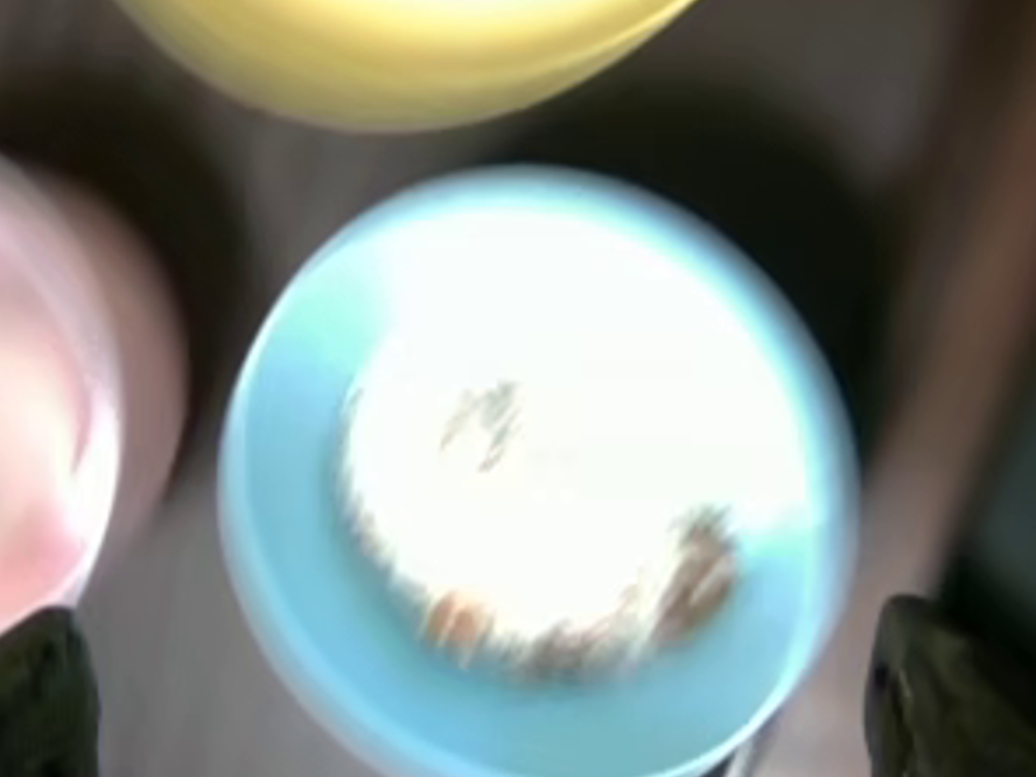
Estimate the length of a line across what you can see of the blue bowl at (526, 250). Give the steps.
Physical span ≈ 12.6 cm
Edges: (309, 265), (762, 718)
Span in pixels = √((762 − 309)² + (718 − 265)²) = 641 px
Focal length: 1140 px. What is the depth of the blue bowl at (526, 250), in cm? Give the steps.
Distance from the camera = focal length × physical span ÷ span in pixels = 1140 × 12.6 ÷ 641 = 22.4 cm
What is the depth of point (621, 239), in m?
0.236
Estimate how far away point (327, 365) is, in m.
0.255
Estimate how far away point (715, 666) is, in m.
0.236
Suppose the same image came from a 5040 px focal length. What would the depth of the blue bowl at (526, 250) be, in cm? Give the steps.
Distance from the camera = focal length × physical span ÷ span in pixels = 5040 × 12.6 ÷ 641 = 99.1 cm
